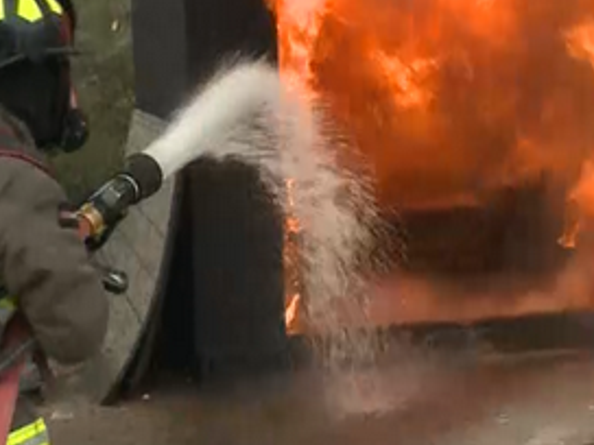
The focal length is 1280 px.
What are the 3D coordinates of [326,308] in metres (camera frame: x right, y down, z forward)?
(0.13, 0.40, 5.96)

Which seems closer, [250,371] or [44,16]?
[44,16]

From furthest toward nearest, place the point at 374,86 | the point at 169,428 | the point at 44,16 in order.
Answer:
the point at 374,86 > the point at 169,428 > the point at 44,16

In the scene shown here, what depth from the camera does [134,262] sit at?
559 cm

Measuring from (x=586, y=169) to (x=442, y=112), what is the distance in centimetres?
86

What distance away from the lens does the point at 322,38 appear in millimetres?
5940

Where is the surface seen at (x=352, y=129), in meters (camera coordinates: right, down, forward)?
(0.26, -0.44, 6.12)

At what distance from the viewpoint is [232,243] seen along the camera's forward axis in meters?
5.54

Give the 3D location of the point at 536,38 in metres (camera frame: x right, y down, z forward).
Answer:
(1.18, -0.92, 6.48)

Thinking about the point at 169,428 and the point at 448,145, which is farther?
the point at 448,145

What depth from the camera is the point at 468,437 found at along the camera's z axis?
521cm

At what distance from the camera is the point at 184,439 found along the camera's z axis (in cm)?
513

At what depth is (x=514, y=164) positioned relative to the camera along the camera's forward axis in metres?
6.52

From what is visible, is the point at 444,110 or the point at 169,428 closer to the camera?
the point at 169,428

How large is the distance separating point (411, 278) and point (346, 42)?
1192 mm

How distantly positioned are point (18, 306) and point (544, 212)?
4257mm

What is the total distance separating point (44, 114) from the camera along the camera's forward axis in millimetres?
2895

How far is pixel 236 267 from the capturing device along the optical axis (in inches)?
219

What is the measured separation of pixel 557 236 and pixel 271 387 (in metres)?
1.84

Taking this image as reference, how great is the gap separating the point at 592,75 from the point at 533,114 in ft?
1.25

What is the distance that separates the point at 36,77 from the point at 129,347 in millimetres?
2700

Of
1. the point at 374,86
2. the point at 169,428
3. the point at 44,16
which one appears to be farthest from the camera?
the point at 374,86

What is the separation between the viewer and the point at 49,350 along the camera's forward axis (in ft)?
9.01
